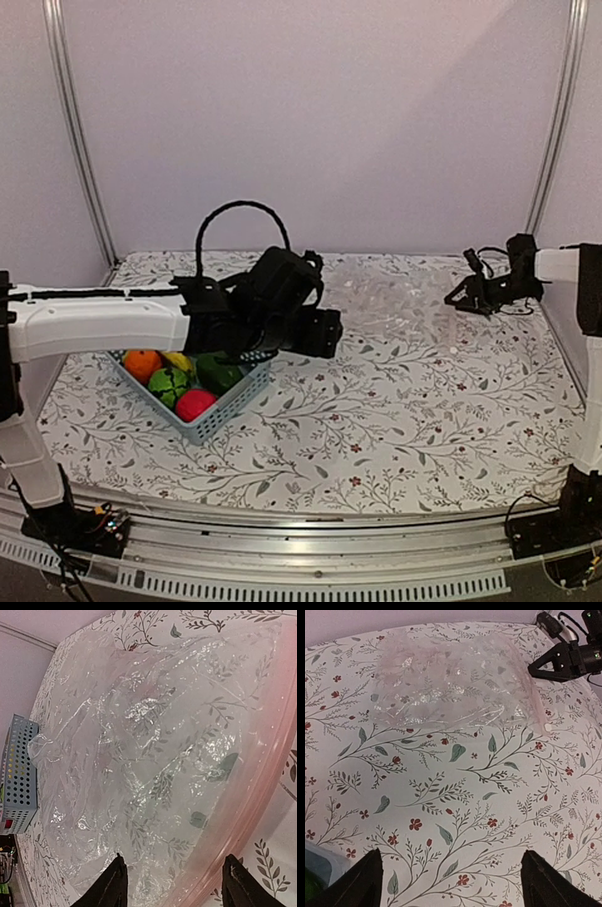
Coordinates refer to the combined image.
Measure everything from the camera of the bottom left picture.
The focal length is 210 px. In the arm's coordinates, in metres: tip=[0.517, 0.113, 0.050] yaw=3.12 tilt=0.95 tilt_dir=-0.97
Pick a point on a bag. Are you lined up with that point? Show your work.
Bag: pixel (152, 751)
Going straight down, the gripper lands at: (215, 851)
Offset right in the picture ≈ -0.057 m
Offset up in the picture ≈ 0.080 m
Picture right, in the arm's axes = (cos(yaw), sin(yaw)) = (cos(3.12), sin(3.12)) = (-1.000, 0.022)
Picture up, in the arm's axes = (-sin(yaw), cos(yaw)) = (-0.022, -1.000)
Move = offset right × picture right + offset up × picture up = -0.057 × (-1.000, 0.022) + 0.080 × (-0.022, -1.000) = (0.055, -0.081) m
Goal = tip + move = (0.517, 0.113) + (0.055, -0.081) = (0.572, 0.032) m
Length of the move = √(0.055² + (-0.081)²) = 0.098 m
Lined up (within 0.02 m)? 0.098 ≥ 0.02, so no
